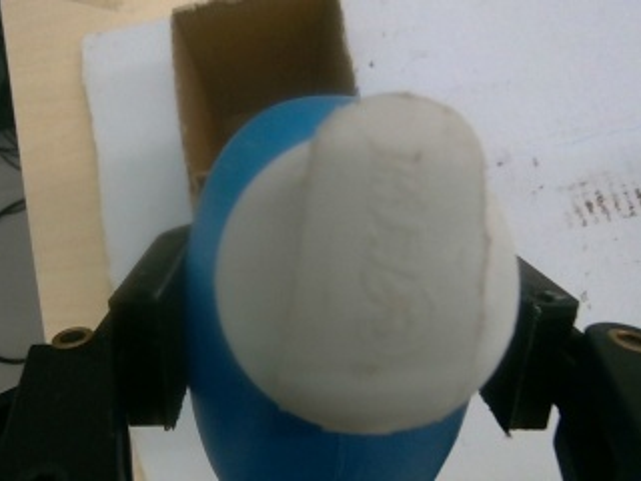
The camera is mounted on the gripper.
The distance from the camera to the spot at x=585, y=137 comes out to 41.5cm.
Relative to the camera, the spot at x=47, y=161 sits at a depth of 40.6cm.
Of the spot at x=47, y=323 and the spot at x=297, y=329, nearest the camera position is the spot at x=297, y=329.
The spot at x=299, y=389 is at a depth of 6.3cm.
